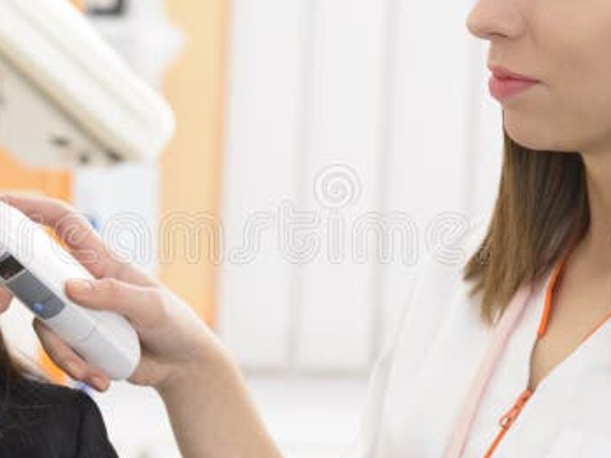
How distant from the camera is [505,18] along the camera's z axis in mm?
1305

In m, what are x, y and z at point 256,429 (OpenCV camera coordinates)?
(-0.04, 0.18, 1.51)

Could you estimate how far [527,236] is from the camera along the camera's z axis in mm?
1474

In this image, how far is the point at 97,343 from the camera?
1371mm

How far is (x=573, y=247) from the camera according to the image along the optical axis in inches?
58.3

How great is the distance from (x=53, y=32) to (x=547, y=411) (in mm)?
718

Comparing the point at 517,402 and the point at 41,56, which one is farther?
the point at 41,56

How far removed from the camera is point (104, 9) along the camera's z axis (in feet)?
8.16

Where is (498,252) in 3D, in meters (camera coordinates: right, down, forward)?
(0.17, 0.02, 1.50)

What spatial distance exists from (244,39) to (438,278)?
3.52 feet

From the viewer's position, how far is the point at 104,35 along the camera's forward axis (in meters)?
2.48

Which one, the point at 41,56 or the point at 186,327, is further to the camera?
the point at 41,56

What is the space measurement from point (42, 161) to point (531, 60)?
2.53 ft

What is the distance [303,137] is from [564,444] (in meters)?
1.35

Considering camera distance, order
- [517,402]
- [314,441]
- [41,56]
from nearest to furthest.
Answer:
1. [517,402]
2. [41,56]
3. [314,441]

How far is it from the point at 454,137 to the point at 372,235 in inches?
7.7

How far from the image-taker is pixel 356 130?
2616 mm

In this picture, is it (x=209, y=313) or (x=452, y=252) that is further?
(x=209, y=313)

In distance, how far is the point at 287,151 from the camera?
2602 millimetres

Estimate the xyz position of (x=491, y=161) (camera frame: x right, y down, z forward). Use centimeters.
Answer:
(28, -10, 265)

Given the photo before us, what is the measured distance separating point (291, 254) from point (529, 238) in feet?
3.85

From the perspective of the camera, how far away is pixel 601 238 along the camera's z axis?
1432 millimetres

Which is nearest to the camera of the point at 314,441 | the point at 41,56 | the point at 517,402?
the point at 517,402
